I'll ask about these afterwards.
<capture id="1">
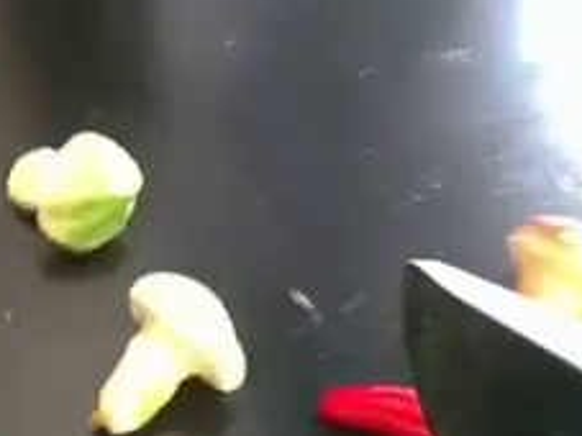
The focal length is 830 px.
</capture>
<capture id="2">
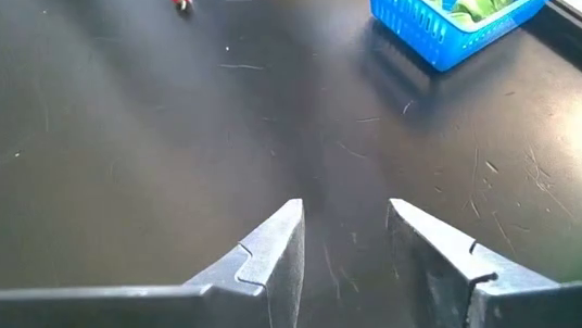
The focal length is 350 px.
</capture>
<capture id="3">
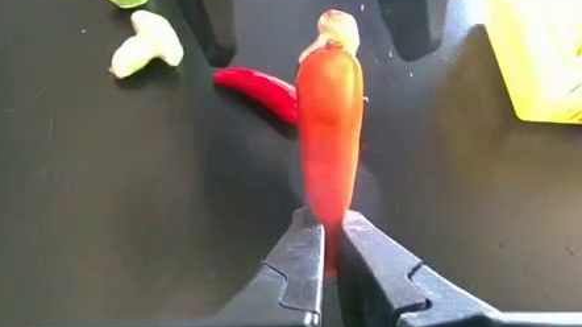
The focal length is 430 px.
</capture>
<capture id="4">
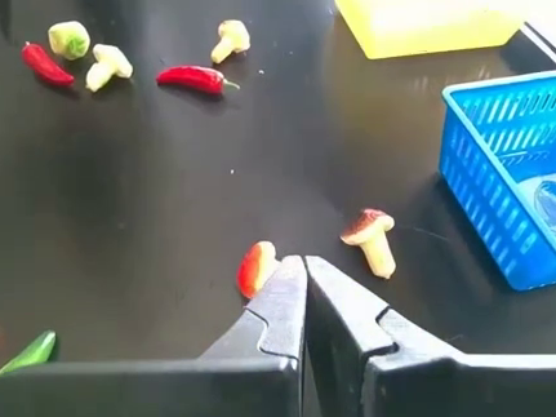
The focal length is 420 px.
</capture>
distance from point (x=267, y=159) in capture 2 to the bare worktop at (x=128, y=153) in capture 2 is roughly 9.6 centimeters
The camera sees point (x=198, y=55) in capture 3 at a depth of 22.9 centimeters.
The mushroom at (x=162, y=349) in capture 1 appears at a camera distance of 17.6 centimeters.
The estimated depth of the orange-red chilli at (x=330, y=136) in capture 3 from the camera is 9.8 centimeters.
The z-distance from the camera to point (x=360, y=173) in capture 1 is 24.2 centimeters.
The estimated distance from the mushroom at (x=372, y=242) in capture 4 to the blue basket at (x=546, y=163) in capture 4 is 14.4 centimeters.
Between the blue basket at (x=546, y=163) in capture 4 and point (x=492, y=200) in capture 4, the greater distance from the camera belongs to the blue basket at (x=546, y=163) in capture 4.
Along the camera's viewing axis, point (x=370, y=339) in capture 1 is 20.6 centimeters out.
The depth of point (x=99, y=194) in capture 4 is 25.1 centimeters.
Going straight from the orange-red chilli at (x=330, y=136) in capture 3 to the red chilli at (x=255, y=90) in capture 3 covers 12.0 centimeters.
